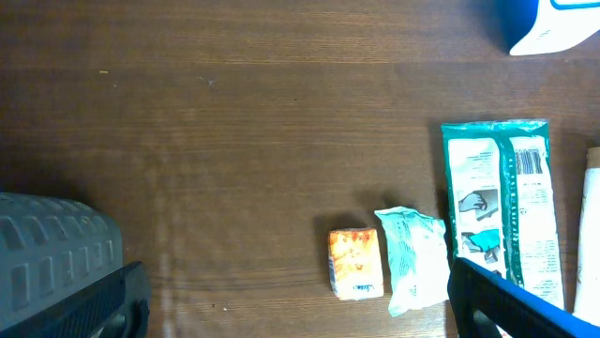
> Depth estimate for the spot at pixel (499,314), please. In centimetres, please. Tell me briefly.
From where the picture was taken, the spot at pixel (499,314) is about 7.2 cm away.
> i need the depth for the spot at pixel (338,99)
In centimetres, please. Tell me briefly.
The spot at pixel (338,99) has a depth from the camera of 37.4 cm.
> the depth at the spot at pixel (521,306), in centimetres? Tell me briefly.
The distance between the lens and the spot at pixel (521,306) is 6.7 cm.
> From the spot at pixel (499,314), how far is the spot at pixel (395,300), in centimetres? Tell me briefly.
Straight-line distance, the spot at pixel (499,314) to the spot at pixel (395,300): 29.3 cm.
> Is the camera more than 19 cm away from the spot at pixel (395,300)? Write 1 for yes and 0 for no.
1
> So how far away from us is the spot at pixel (338,76) in this picture, in centimetres? Tell me briefly.
From the lens, the spot at pixel (338,76) is about 37.6 cm away.
> How much distance separates the camera from the spot at pixel (207,89), in centimetres? Tell me briefly.
From the lens, the spot at pixel (207,89) is about 36.6 cm away.
> depth of the spot at pixel (289,223)
In centimetres, please. Tell me briefly.
In camera coordinates, the spot at pixel (289,223) has a depth of 36.0 cm.
